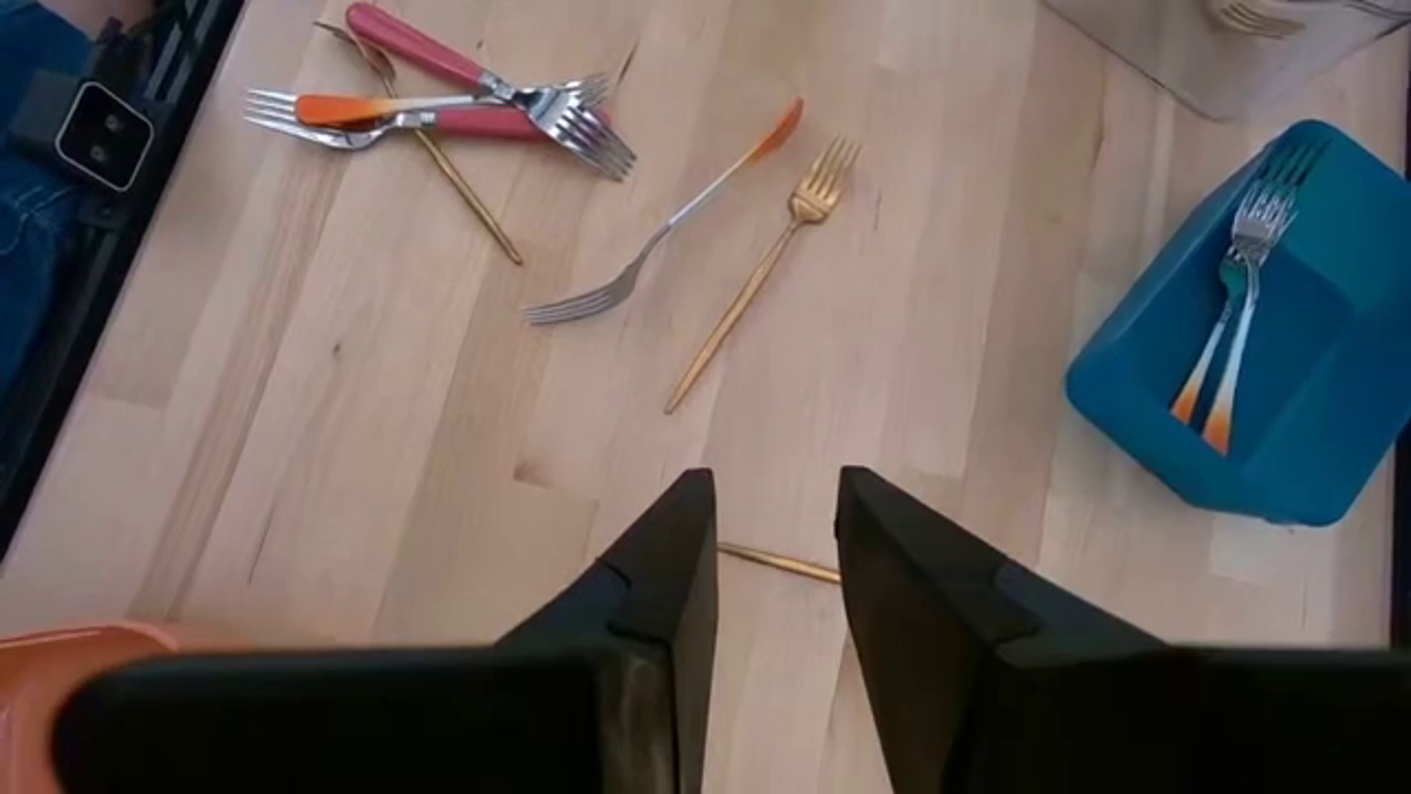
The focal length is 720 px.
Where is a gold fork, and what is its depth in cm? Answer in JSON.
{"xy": [816, 197], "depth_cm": 41.3}
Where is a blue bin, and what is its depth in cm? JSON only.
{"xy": [1326, 382], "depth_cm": 40.3}
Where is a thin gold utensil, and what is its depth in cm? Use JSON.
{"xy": [375, 56], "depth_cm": 42.1}
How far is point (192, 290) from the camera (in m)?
0.387
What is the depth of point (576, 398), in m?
0.385
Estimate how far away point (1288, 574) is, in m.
0.384
